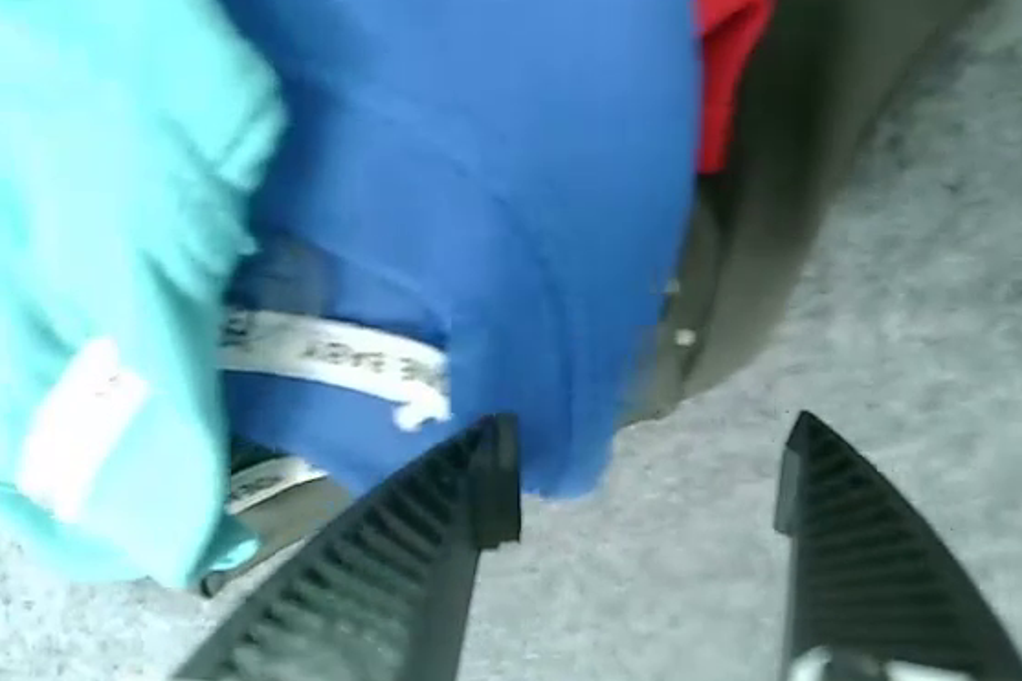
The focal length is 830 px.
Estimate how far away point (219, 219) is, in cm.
9.1
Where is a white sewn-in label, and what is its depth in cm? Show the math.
Location: (81, 419)
Opposite edges: (41, 405), (115, 446)
Apparent size = √((115 - 41)² + (446 - 405)²) = 85 px
Physical size ≈ 1.2 cm
Distance = focal length × physical size / apparent size = 830 × 1.2 / 85 = 11.7 cm
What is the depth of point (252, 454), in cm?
17.7
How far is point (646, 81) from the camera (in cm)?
11.6
